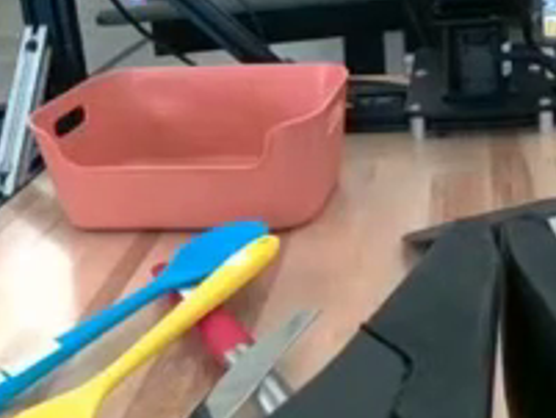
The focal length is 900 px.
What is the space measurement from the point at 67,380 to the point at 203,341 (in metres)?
0.068

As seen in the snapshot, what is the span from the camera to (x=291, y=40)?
1.087 meters

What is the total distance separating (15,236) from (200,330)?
0.752 ft

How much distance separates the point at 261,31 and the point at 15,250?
52.1cm

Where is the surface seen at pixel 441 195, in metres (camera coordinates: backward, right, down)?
(-0.632, 0.116, -0.010)

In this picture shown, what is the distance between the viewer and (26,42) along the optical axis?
786 millimetres

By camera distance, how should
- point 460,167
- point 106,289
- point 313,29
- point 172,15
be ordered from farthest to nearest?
1. point 313,29
2. point 172,15
3. point 460,167
4. point 106,289

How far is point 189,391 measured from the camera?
456 mm

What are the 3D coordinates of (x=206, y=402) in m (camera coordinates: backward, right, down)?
(-0.419, -0.030, 0.084)

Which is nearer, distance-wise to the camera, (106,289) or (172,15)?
(106,289)

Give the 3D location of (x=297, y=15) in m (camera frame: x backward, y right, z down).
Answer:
(-1.072, 0.025, -0.233)

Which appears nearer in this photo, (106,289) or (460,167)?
(106,289)

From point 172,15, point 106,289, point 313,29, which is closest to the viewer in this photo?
point 106,289

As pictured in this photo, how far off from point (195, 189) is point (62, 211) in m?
0.133

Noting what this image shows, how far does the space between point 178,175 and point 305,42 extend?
1.776ft

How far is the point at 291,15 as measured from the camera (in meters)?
1.071

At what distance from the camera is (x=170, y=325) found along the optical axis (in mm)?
465

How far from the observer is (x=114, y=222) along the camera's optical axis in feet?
2.084

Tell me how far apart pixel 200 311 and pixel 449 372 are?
16.36 inches

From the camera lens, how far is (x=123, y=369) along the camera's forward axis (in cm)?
44.1

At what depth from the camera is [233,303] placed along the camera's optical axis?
52.8 cm

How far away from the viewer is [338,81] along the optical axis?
666mm
